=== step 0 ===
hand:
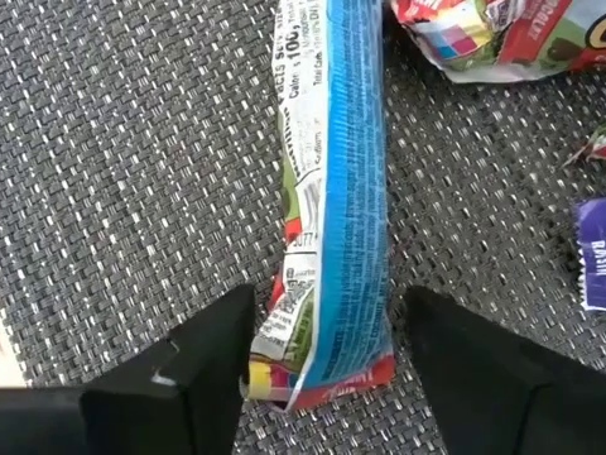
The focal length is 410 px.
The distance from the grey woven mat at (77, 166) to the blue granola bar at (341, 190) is 8 cm.
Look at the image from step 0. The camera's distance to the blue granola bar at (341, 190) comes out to 9 cm.
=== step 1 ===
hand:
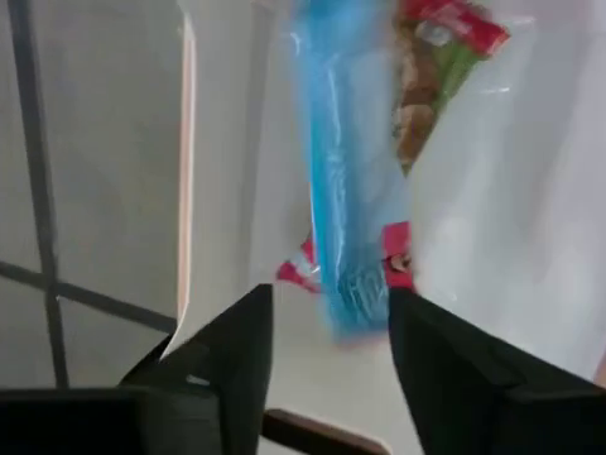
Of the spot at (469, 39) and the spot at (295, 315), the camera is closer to the spot at (469, 39).
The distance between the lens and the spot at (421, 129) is 15 cm.
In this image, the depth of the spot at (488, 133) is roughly 17 cm.
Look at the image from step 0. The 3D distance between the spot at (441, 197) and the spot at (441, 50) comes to 4 cm.
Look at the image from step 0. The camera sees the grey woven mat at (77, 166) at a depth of 12 cm.
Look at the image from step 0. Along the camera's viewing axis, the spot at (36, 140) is 12 cm out.
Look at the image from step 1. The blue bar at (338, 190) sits 14 cm from the camera.
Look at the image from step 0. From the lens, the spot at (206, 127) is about 12 cm away.
